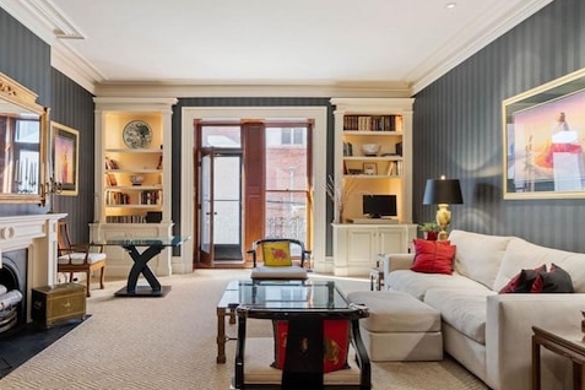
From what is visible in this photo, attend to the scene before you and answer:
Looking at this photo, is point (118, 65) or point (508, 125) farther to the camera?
point (118, 65)

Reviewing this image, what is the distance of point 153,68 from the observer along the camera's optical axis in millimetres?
6089

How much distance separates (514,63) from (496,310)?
8.60 feet

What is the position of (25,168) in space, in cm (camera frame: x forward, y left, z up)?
(391, 242, 24)

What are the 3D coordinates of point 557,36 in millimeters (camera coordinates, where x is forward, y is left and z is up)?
(3759, -2111, 1273)

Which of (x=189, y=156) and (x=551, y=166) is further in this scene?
(x=189, y=156)

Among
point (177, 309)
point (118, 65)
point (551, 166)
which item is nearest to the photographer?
point (551, 166)

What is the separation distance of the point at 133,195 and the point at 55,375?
4467mm

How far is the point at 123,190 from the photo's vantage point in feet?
23.0

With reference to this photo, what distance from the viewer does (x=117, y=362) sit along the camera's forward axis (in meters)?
3.23

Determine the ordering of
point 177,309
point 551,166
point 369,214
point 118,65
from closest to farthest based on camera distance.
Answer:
point 551,166
point 177,309
point 118,65
point 369,214

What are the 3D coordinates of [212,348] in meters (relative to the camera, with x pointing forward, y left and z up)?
(3.58, 0.64, -1.23)

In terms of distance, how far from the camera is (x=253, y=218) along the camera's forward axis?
7.93m

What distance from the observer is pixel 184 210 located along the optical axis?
694cm

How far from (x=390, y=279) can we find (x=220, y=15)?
3233 millimetres

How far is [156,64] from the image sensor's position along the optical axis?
5919 millimetres

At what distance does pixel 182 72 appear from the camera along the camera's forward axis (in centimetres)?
633

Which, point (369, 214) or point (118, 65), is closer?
point (118, 65)

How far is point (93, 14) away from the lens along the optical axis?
168 inches

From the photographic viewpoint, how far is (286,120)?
7872mm

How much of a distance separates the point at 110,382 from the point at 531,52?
4.27 metres

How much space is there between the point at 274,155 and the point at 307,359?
6.22m

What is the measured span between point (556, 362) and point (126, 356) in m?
2.85
